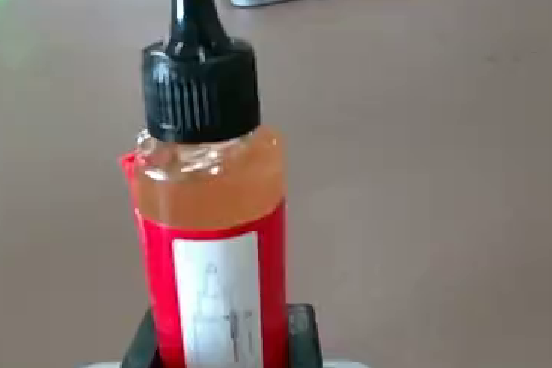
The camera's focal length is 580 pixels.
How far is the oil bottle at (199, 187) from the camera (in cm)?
11.1
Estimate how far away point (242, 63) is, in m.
0.106
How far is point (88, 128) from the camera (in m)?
0.346
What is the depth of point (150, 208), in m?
0.108
